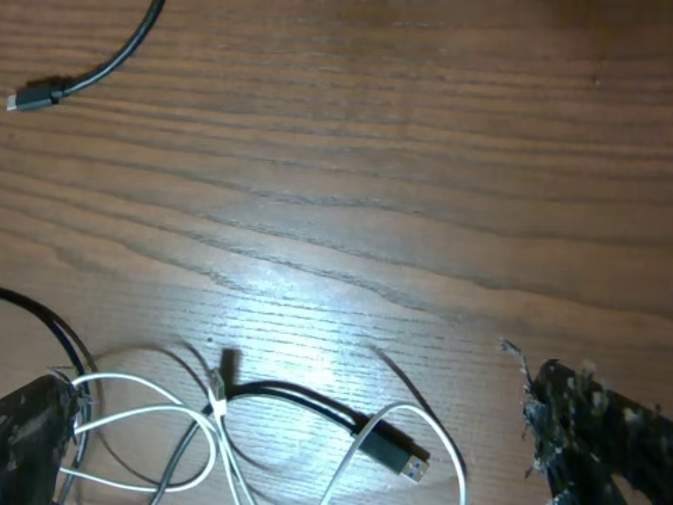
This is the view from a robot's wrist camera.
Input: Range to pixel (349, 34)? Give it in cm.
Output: I'd estimate 19.0 cm.
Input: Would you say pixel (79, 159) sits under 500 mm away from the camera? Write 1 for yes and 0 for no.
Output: 1
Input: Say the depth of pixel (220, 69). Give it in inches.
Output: Somewhere near 7.8 in.
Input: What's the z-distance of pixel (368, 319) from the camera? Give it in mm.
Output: It's about 230 mm away.
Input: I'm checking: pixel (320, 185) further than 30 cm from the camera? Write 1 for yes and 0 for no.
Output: 0
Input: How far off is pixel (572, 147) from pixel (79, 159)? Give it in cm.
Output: 22.9 cm
